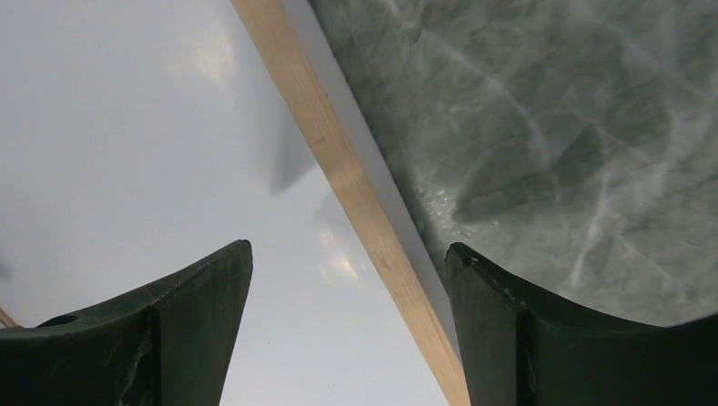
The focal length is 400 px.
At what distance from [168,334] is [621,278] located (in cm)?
15.9

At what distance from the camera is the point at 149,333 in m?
0.08

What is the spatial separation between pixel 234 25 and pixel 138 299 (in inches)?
4.11

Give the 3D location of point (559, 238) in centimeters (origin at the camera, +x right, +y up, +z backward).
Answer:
(7.8, -1.4, -15.2)

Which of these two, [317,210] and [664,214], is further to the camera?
[317,210]

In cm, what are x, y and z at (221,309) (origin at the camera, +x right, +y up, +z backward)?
(-4.1, -3.2, -11.9)

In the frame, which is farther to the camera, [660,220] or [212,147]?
[212,147]

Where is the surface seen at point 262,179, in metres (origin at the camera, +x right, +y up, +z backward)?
(-0.043, 0.010, -0.178)

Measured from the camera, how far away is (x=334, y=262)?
0.19 meters

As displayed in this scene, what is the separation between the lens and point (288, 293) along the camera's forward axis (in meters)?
0.21

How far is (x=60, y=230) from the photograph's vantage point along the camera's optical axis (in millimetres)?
238

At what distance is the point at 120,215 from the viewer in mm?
217

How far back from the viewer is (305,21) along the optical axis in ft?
0.44

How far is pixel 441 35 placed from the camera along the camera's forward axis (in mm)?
129

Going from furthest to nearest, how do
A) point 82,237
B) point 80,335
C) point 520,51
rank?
point 82,237 → point 520,51 → point 80,335

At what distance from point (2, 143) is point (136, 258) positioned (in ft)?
0.30

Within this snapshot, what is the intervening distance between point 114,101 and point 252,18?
9.0 centimetres

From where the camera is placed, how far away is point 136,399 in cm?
7.5

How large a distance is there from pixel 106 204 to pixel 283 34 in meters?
0.15

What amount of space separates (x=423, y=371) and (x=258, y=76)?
167mm

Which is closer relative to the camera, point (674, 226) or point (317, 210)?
point (674, 226)

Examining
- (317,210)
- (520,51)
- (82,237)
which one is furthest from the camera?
(82,237)

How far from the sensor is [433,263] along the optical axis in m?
0.17
